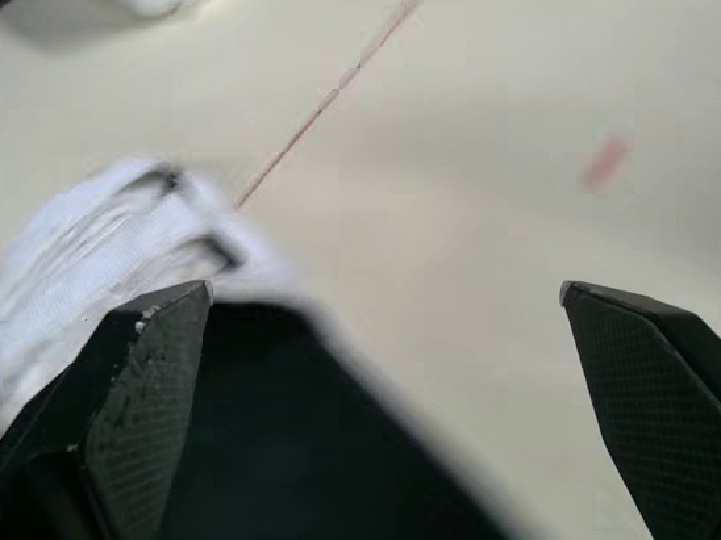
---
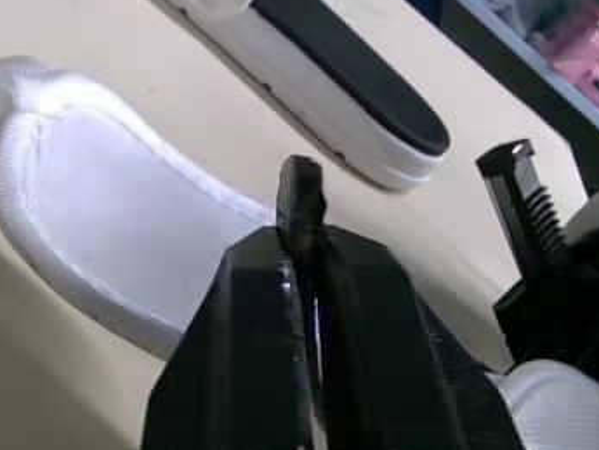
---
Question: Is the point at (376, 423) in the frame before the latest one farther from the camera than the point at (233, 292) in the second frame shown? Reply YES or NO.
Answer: YES.

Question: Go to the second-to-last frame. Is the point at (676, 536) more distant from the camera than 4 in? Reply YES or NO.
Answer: NO.

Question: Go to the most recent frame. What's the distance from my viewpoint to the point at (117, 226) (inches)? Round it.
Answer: Approx. 5 in.

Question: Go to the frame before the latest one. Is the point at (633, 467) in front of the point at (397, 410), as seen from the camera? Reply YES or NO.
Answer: YES.

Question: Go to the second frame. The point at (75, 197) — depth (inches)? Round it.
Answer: Approx. 5 in.

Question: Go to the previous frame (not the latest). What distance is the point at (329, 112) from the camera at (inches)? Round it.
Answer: Approx. 12 in.

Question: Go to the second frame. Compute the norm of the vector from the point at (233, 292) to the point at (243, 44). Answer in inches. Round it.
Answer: Approx. 9 in.

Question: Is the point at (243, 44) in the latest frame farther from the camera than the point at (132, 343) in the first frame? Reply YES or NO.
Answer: YES.

